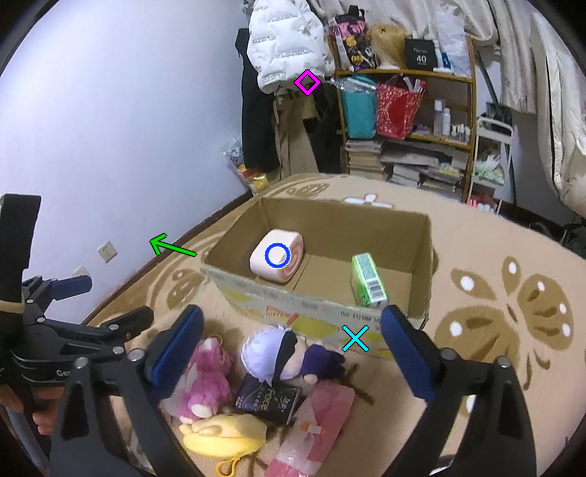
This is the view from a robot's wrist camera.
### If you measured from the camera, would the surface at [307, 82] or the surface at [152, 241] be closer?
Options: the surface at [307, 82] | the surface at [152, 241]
the surface at [307, 82]

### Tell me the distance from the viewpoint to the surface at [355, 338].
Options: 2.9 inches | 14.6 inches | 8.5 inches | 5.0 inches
8.5 inches

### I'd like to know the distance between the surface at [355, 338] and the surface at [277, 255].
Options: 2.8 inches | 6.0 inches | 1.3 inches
6.0 inches

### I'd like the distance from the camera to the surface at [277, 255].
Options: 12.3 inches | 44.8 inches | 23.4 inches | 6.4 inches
12.3 inches

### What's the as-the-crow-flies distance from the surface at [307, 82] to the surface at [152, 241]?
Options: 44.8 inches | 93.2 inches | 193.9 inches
44.8 inches

